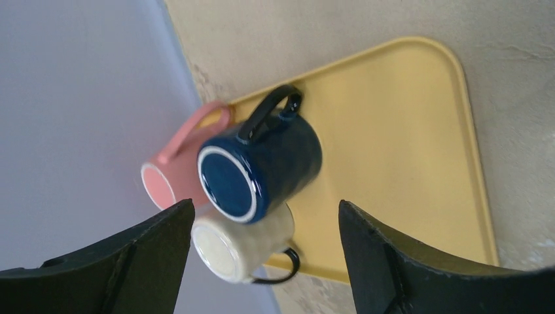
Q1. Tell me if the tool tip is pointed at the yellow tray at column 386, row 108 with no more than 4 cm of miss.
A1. no

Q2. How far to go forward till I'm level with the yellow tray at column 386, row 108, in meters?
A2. 0.093 m

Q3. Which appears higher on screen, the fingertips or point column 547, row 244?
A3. the fingertips

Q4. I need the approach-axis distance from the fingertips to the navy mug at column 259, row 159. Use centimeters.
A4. 6.5 cm

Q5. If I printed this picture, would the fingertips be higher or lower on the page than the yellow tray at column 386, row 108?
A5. lower

